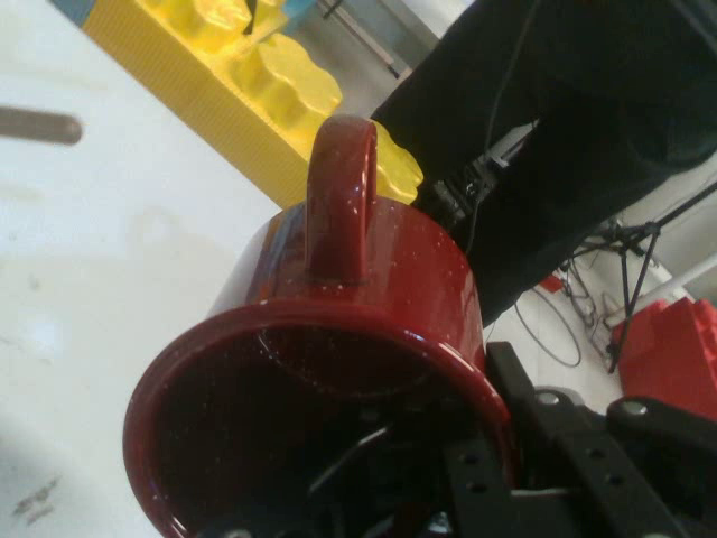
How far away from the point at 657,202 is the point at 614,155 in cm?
225.4

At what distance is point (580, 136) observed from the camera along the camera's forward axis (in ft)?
2.853

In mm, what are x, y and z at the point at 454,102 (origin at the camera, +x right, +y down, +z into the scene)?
(135, -236, 967)

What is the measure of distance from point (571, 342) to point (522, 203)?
144.4 centimetres

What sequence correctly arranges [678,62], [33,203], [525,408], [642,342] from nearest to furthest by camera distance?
[525,408], [33,203], [678,62], [642,342]

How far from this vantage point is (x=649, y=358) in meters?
2.376

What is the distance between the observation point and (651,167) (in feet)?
2.726

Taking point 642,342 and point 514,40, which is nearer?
point 514,40

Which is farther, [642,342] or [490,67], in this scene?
[642,342]

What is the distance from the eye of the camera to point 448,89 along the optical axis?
96.9 centimetres

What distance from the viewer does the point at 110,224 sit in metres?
0.419

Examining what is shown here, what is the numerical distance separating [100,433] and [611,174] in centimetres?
71.4

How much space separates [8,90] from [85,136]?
51 mm

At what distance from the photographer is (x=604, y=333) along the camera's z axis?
2529mm

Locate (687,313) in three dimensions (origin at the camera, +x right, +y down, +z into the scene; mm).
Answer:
(1142, 158, 2384)

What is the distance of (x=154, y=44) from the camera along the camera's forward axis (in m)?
0.782

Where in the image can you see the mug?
[335,359]

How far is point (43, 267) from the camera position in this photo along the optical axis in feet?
1.215
